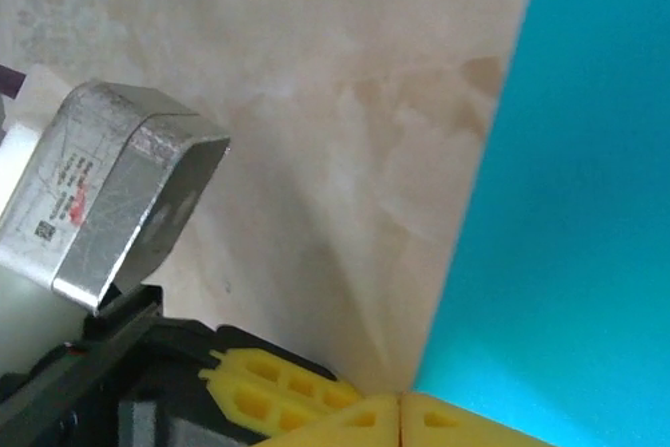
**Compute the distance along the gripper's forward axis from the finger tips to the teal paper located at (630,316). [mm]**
12

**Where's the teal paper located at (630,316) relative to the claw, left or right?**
right

